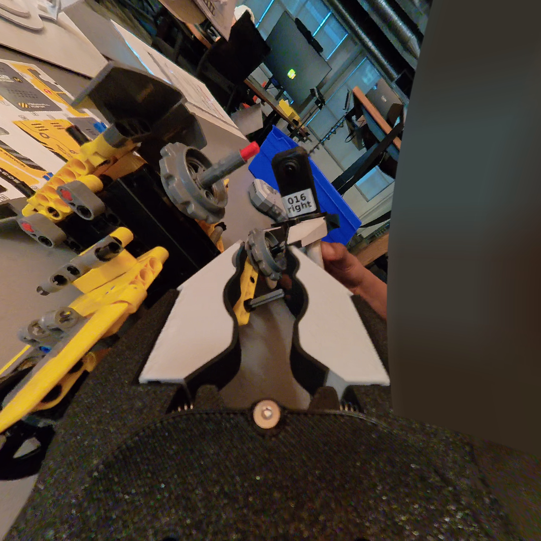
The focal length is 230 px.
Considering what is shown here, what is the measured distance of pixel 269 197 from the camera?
413mm

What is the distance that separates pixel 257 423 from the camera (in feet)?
0.166

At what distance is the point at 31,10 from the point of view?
26.2cm

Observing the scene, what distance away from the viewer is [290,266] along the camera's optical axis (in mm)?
127

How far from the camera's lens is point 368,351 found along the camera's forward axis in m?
0.071

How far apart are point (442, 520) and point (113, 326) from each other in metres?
0.097

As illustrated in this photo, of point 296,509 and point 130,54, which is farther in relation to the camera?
point 130,54

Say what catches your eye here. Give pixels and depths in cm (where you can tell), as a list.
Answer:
- black box (140,96): 9.3 cm
- small grey toothed wheel (265,257): 14.2 cm
- red-tipped axle (248,150): 9.0 cm
- larger grey wheel (193,184): 9.4 cm
- short yellow beam (245,292)
- grey table (17,278): 12.4 cm

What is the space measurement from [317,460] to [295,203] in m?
0.287

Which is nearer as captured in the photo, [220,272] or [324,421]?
[324,421]

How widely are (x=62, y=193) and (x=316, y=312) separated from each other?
11.2cm

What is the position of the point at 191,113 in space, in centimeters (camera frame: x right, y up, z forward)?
(-3.8, 7.4, 10.8)

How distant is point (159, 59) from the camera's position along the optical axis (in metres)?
0.518

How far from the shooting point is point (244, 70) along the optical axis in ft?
6.092

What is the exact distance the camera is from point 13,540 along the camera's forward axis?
0.128 feet

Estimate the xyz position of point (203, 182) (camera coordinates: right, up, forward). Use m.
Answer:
(-0.030, 0.039, 0.101)

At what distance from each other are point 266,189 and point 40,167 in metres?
0.305

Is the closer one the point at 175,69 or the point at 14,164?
the point at 14,164
